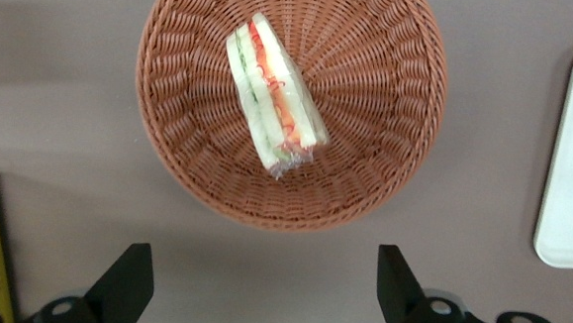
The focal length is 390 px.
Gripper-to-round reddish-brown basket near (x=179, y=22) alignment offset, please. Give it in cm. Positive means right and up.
(-9.8, 11.7)
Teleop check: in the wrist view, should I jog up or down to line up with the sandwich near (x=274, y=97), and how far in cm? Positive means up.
5.0
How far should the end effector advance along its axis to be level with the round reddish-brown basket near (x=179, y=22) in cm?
22.5
